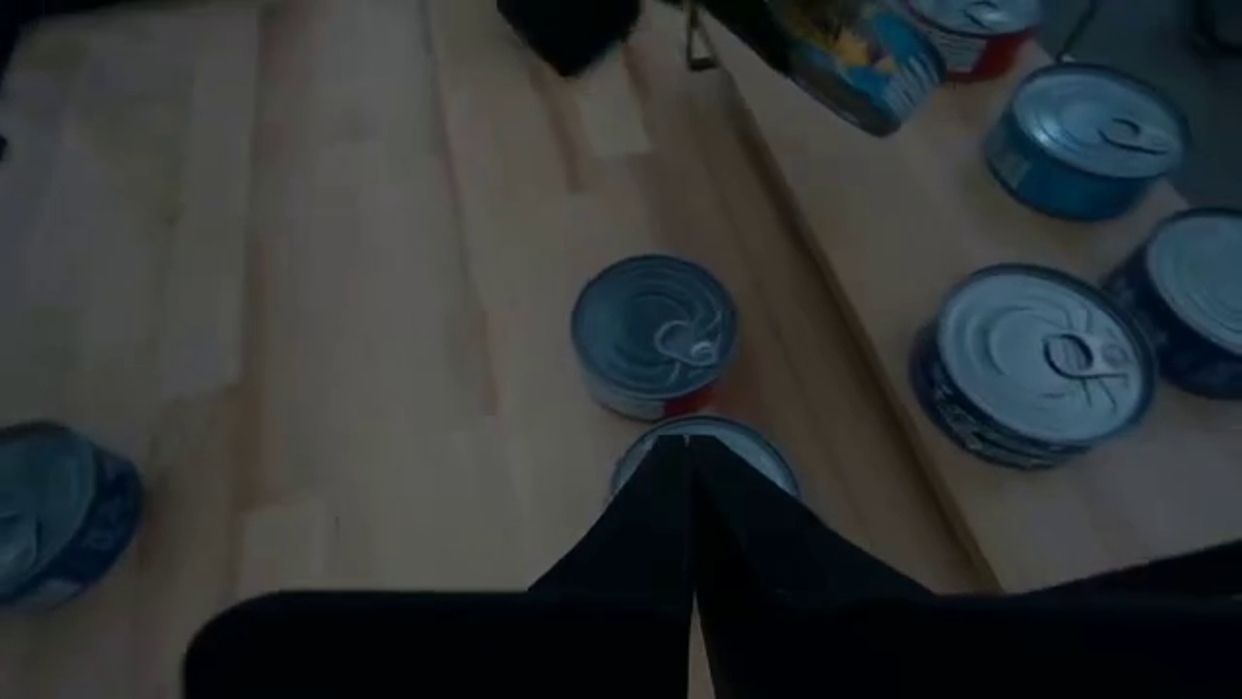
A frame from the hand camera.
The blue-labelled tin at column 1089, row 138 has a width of 79 millimeters.
